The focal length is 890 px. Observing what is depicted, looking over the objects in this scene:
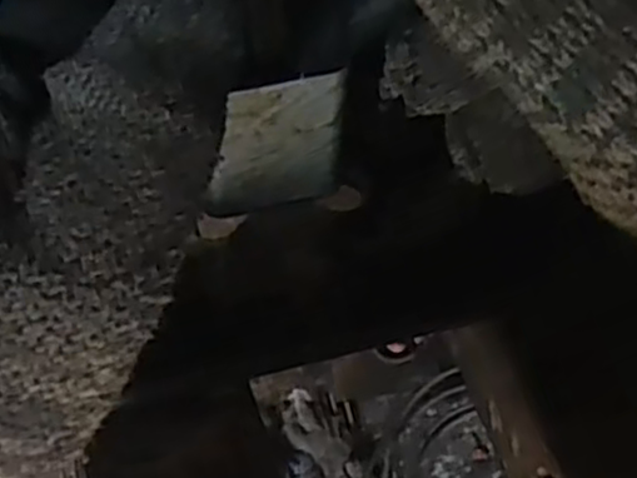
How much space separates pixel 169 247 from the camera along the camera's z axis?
0.495ft

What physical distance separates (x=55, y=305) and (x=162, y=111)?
36 millimetres

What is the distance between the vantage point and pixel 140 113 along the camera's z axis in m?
0.144

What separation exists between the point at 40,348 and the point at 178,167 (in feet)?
0.122

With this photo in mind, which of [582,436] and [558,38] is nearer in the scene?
[558,38]

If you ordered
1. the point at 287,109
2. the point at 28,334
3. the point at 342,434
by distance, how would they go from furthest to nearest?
the point at 342,434
the point at 287,109
the point at 28,334

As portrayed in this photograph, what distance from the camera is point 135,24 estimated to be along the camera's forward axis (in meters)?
0.145

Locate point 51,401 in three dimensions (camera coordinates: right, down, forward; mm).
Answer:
(-44, 27, 145)

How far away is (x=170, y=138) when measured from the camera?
0.482 feet

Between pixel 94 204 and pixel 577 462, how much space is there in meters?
0.154

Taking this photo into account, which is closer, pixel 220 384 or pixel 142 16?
pixel 142 16

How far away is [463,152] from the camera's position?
0.207 metres

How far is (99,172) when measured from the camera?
14.2 centimetres

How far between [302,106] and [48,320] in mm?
111

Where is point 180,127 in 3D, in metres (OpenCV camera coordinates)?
(-0.023, -0.019, 0.148)

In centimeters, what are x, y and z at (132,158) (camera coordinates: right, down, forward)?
(-3.0, -1.3, 14.4)

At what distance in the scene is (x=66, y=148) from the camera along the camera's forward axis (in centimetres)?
14.3

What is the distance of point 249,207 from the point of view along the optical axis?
0.262 metres

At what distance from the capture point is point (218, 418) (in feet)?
0.783

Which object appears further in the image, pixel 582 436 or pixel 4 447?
pixel 582 436

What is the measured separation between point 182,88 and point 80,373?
50 mm

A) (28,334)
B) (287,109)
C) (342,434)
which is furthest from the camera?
(342,434)
